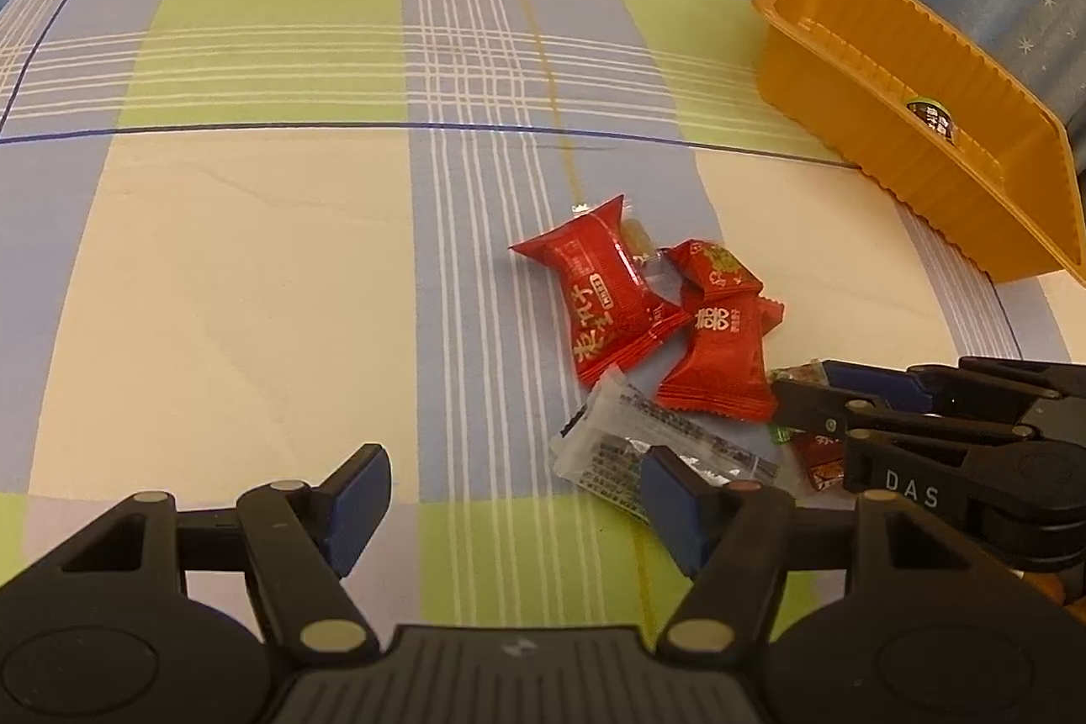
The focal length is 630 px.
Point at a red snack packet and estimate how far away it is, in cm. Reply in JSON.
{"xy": [620, 320], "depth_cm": 23.2}
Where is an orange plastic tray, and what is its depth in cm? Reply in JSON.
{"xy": [854, 47], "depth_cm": 43.1}
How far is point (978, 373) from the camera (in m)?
0.195
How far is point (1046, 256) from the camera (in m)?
0.278
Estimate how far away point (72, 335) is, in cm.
20.3
